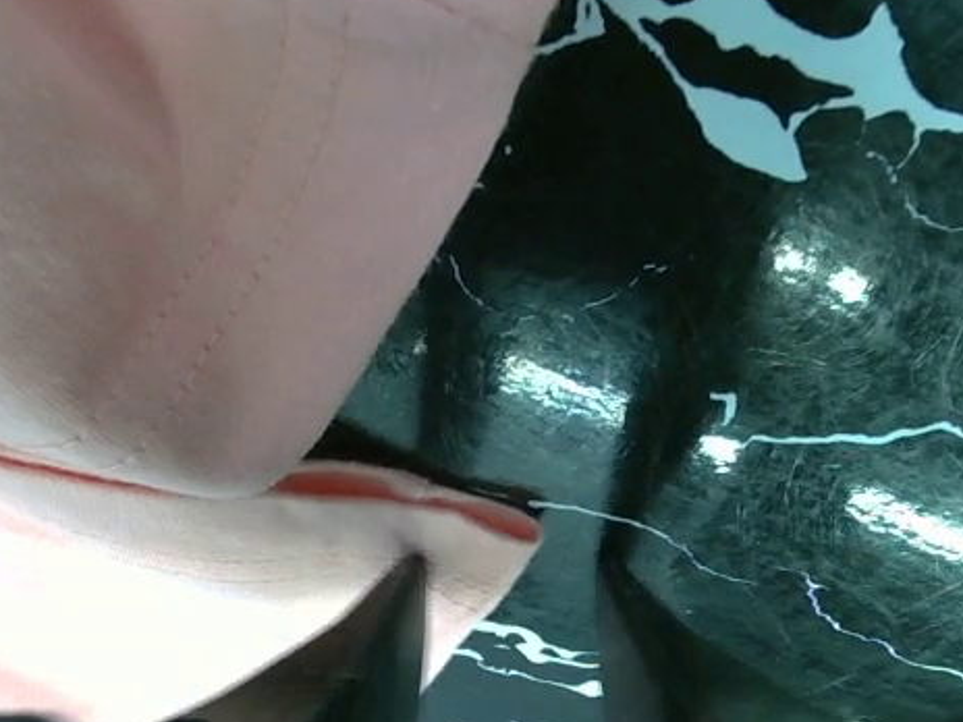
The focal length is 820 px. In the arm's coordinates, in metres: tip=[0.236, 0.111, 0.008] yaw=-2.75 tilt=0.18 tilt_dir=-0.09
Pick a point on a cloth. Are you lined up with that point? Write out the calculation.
Cloth: at (152, 196)
Spot straight below the gripper: (509, 581)
Offset right in the picture ≈ -0.041 m
Offset up in the picture ≈ 0.074 m
Picture right, in the arm's axes = (cos(yaw), sin(yaw)) = (cos(-2.75), sin(-2.75)) = (-0.924, -0.382)
Picture up, in the arm's axes = (-sin(yaw), cos(yaw)) = (0.382, -0.924)
Move = offset right × picture right + offset up × picture up = -0.041 × (-0.924, -0.382) + 0.074 × (0.382, -0.924) = (0.066, -0.053) m
Target = tip + move = (0.236, 0.111) + (0.066, -0.053) = (0.302, 0.058) m
Length of the move = √(0.066² + (-0.053)²) = 0.085 m
Lined up (within 0.02 m)? 0.085 ≥ 0.02, so no
